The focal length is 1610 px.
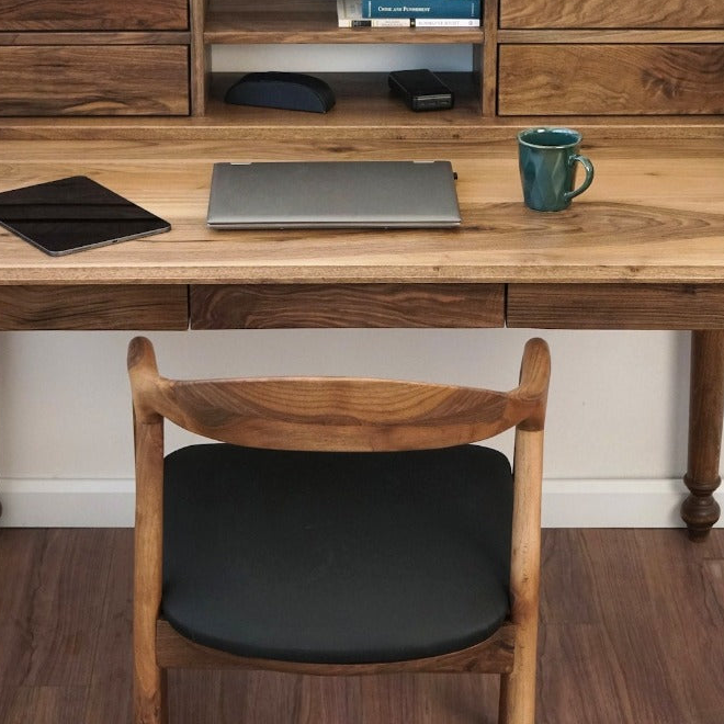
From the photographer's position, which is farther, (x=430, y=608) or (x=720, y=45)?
(x=720, y=45)

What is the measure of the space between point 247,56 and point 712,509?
3.62 ft

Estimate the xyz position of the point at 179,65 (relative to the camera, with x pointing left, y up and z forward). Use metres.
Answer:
(0.26, 0.43, 2.31)

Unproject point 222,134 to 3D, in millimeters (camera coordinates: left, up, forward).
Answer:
(202, 328, 2309)

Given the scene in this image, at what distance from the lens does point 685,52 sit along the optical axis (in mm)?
2317

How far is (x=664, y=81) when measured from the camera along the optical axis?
7.65 feet

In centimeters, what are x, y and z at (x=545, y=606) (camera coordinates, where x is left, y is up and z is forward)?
(-30, -39, 261)

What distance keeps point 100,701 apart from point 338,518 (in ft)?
2.14

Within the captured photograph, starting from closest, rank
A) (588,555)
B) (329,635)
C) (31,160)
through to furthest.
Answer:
(329,635), (31,160), (588,555)

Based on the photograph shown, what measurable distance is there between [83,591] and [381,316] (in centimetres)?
93

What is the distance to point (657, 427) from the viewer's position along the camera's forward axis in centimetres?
279

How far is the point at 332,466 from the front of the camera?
2.01 metres

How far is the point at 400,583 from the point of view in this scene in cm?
181

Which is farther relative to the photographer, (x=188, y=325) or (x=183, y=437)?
(x=183, y=437)

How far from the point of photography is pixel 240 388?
155 centimetres

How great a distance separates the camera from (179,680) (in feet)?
7.88

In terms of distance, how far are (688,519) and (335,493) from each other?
1023 millimetres

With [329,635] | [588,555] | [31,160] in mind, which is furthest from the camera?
[588,555]

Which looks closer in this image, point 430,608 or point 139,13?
point 430,608

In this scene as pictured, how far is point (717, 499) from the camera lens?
2821 mm

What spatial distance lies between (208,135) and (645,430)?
97 centimetres

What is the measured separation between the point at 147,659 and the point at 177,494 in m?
0.23

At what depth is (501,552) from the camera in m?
1.86
